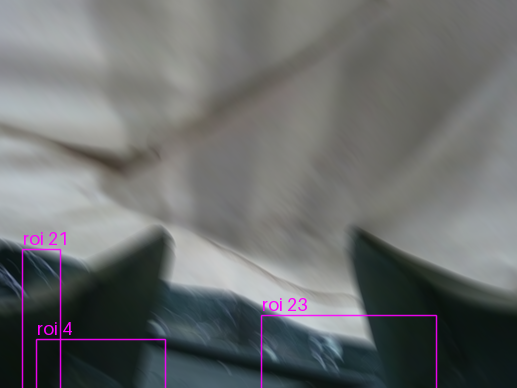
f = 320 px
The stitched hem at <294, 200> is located 1.0 inches from the end effector's fingertips.
